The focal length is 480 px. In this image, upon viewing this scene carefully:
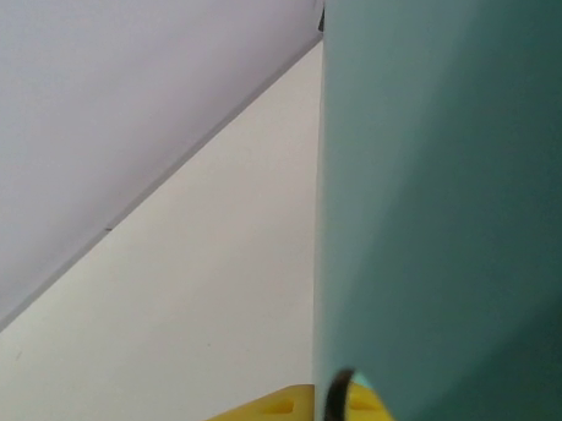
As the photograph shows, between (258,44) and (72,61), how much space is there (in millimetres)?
281

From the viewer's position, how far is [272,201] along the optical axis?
0.51 metres

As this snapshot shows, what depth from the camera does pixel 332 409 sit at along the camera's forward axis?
0.07 metres

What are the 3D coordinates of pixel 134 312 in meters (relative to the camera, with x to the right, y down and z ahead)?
(-0.134, 0.094, 0.442)

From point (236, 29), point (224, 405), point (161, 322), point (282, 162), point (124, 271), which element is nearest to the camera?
point (224, 405)

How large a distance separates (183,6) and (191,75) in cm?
8.1

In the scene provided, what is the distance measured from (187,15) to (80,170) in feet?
0.74

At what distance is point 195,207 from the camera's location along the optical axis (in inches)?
20.77

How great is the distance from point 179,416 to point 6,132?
32.0cm

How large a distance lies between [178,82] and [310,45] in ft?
0.83

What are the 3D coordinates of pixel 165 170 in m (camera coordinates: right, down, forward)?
(-0.139, -0.048, 0.588)

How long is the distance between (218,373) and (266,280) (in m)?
0.09

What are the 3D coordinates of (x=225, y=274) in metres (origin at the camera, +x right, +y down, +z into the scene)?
(-0.051, 0.060, 0.451)

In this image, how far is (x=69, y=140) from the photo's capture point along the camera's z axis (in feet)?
1.72

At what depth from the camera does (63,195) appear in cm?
54.2

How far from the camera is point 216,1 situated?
615 millimetres

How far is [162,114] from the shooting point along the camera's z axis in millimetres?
603

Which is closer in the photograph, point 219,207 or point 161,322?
point 161,322

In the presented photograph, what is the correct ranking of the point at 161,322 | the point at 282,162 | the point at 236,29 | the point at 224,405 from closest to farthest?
1. the point at 224,405
2. the point at 161,322
3. the point at 282,162
4. the point at 236,29

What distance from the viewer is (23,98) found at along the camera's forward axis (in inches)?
18.79

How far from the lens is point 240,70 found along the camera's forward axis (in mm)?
683

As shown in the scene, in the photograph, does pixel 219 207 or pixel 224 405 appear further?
pixel 219 207
